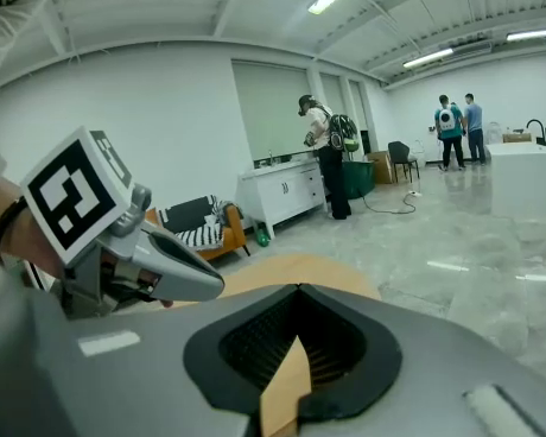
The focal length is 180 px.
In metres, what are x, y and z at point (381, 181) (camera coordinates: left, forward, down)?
(-2.117, 3.042, -0.701)

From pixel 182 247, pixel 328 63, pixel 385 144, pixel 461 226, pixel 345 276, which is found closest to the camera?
pixel 182 247

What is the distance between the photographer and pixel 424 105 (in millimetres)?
2950

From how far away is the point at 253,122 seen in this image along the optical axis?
2.35m

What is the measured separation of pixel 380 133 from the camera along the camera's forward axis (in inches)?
140.75

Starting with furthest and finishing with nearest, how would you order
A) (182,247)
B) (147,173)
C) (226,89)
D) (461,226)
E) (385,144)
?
(385,144) → (226,89) → (147,173) → (461,226) → (182,247)

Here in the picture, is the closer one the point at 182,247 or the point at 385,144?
the point at 182,247

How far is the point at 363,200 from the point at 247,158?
175.6cm

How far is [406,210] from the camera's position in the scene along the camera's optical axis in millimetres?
1644

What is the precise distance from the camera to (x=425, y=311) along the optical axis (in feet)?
2.02

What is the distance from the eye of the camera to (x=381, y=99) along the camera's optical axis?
11.531 ft

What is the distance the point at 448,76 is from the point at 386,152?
2799mm

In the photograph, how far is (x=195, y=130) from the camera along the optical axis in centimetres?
189.8

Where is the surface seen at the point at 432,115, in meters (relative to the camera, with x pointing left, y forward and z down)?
(-3.901, 2.901, -2.469)

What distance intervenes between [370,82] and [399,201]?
353.1cm

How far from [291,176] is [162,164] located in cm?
147.5

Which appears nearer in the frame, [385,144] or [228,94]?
[228,94]

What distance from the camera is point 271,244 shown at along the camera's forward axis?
1.91 metres

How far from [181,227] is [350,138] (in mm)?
2019

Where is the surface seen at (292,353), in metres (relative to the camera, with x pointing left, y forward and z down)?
(-0.029, 0.303, 0.256)

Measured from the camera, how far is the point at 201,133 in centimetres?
193.7

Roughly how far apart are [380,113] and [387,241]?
401.9 cm

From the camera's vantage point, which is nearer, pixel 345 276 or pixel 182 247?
pixel 182 247
